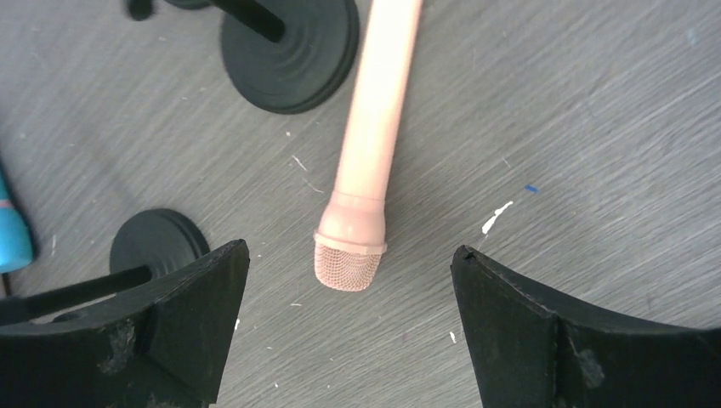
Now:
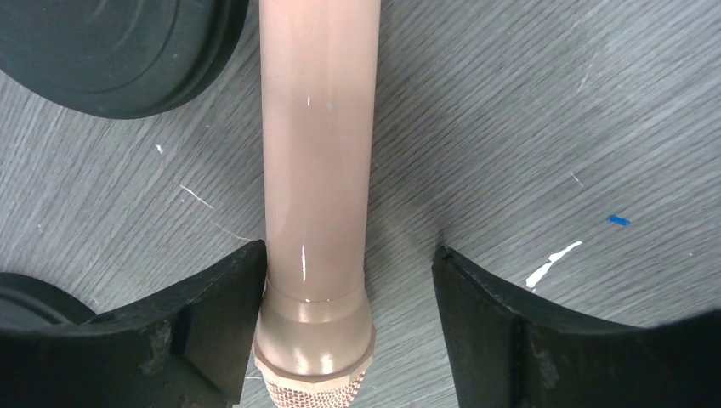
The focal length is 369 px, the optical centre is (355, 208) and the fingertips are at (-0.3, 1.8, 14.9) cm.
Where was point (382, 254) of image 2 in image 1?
[399, 204]
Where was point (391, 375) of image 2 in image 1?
[393, 305]
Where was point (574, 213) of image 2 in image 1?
[506, 183]
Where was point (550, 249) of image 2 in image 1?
[495, 206]
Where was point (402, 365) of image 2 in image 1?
[401, 295]
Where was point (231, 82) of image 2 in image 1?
[335, 102]
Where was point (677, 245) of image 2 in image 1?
[565, 206]
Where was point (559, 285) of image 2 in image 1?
[502, 232]
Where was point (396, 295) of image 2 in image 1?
[403, 235]
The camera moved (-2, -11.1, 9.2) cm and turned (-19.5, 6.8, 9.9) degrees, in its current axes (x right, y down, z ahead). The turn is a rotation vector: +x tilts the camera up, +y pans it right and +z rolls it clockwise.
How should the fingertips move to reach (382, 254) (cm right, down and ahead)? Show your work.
In image 1: (399, 204)
Lens distortion: small
With the camera's turn undone = (399, 204) rotated by (19.5, -6.8, -9.9) degrees = (343, 70)
Parallax in y = 70 - 254 = -184 px
Pixels from centre = 70 - 208 = -138 px
Depth = (focal length * move down - pixels from centre * move ahead) / parallax = (369 * (-11.1) - (-138) * 9.2) / (-184) = (-4095.9 - (-1269.6)) / (-184) = -2826.3 / (-184) = 15.4 cm
Right of the camera = (x - centre x) * depth / focal length = (382 - 355) * 15.4 / 369 = 1.1 cm
Down from the camera = (y - centre y) * depth / focal length = (254 - 208) * 15.4 / 369 = 1.9 cm
From the fingertips = (right, down, depth) - fingertips = (1.1, 1.9, 15.4) - (-0.3, 1.8, 14.9) = (1.4, 0.1, 0.5) cm
Between the fingers? yes
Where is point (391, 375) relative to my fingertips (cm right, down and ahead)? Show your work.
In image 1: (393, 305)
Lens distortion: small
With the camera's turn undone = (393, 305) rotated by (19.5, -6.8, -9.9) degrees = (353, 174)
Parallax in y = 174 - 375 = -201 px
Pixels from centre = 174 - 208 = -34 px
Depth = (focal length * move down - pixels from centre * move ahead) / parallax = (369 * (-11.1) - (-34) * 9.2) / (-201) = (-4095.9 - (-312.8)) / (-201) = -3783.1 / (-201) = 18.8 cm
Right of the camera = (x - centre x) * depth / focal length = (391 - 355) * 18.8 / 369 = 1.8 cm
Down from the camera = (y - centre y) * depth / focal length = (375 - 208) * 18.8 / 369 = 8.5 cm
From the fingertips = (right, down, depth) - fingertips = (1.8, 8.5, 18.8) - (-0.3, 1.8, 14.9) = (2.1, 6.7, 3.9) cm
Between the fingers? no
